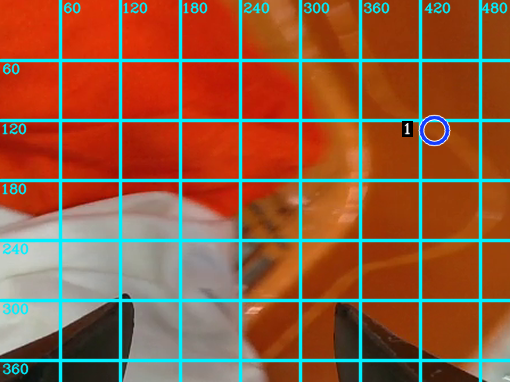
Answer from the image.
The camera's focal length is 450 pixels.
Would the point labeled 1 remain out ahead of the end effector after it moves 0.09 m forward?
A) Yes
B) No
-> A
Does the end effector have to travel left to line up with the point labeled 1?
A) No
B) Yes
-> A
